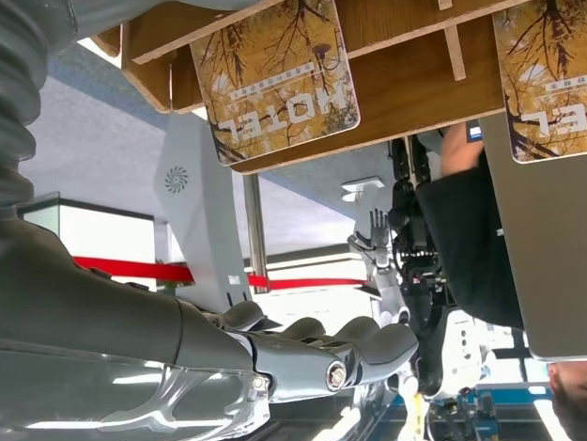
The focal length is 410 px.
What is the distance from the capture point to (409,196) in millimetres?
2027

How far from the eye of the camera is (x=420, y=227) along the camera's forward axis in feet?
6.417

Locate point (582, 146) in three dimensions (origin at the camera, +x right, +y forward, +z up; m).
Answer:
(0.085, 0.115, 0.022)

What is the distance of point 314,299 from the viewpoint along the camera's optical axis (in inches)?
298.64

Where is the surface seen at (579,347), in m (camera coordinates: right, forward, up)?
(0.142, 0.193, -0.063)

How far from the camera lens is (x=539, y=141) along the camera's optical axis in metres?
0.120

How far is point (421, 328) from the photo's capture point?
181.3 cm

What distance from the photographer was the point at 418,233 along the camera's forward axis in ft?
6.363

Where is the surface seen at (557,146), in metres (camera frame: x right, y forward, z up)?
(0.079, 0.118, 0.022)

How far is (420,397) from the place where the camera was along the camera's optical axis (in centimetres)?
178.7

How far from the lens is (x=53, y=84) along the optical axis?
66.38 inches

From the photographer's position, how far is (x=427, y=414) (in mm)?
1807
